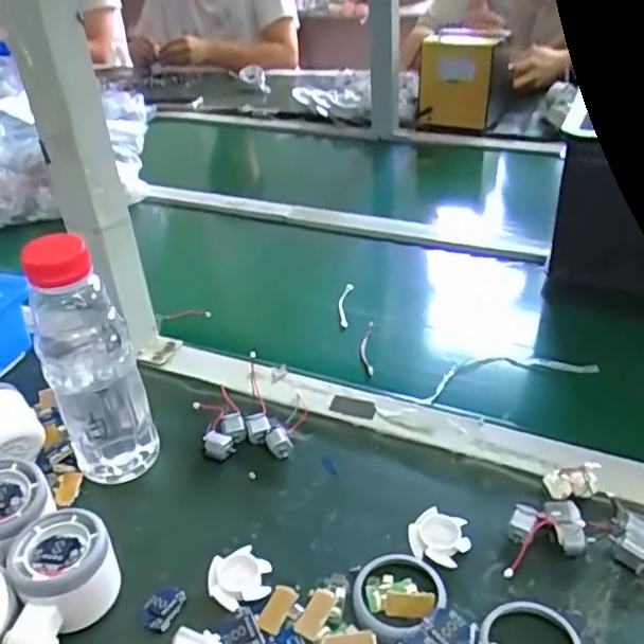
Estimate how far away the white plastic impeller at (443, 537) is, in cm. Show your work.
Endpoints: (408, 524), (469, 550)
Actual span ≈ 4.5 cm
Span in the image = √((469 - 408)² + (550 - 524)²) = 66 px
Focal length ≈ 640 px
Distance = focal length · actual span / span in the image = 640 · 4.5 / 66 = 43.6 cm
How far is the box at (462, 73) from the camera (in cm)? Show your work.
Endpoints: (463, 28), (463, 131)
Actual span ≈ 19.0 cm
Span in the image = 131 - 28 = 103 px
Distance = focal length · actual span / span in the image = 640 · 19.0 / 103 = 118.1 cm
